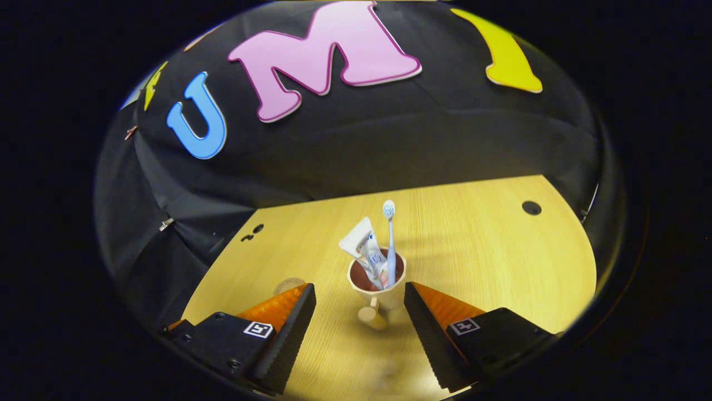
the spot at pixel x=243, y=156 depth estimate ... 43.2cm.
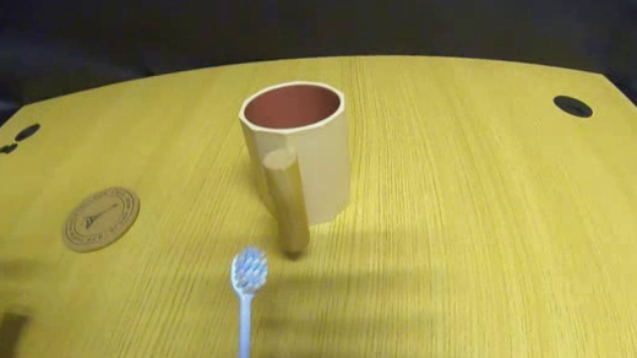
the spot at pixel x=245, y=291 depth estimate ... 15.5cm.
